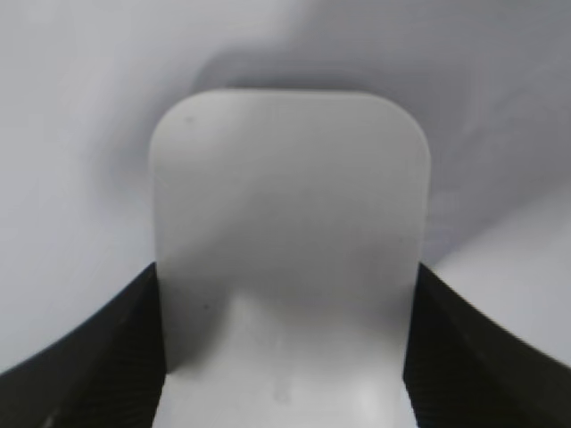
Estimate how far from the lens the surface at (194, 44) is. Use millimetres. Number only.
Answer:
119
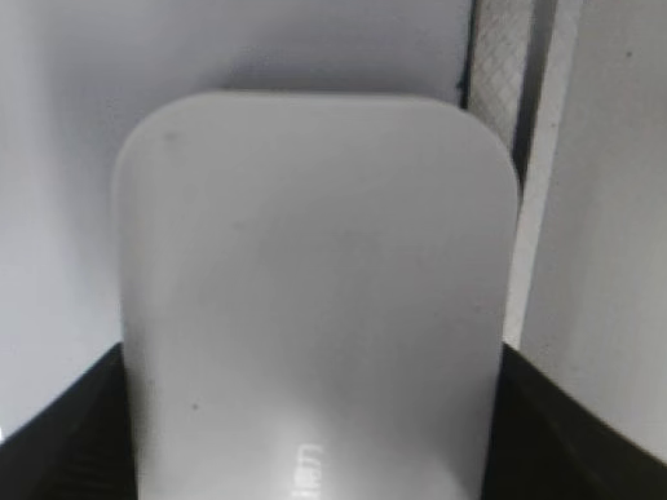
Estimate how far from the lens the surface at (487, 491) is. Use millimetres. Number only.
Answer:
107
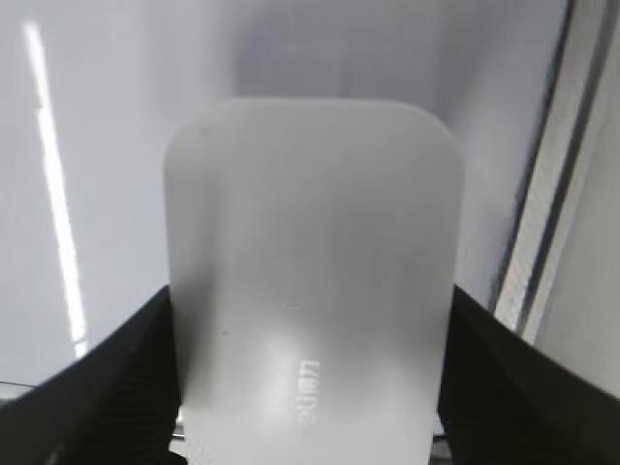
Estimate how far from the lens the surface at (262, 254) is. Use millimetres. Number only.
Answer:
104
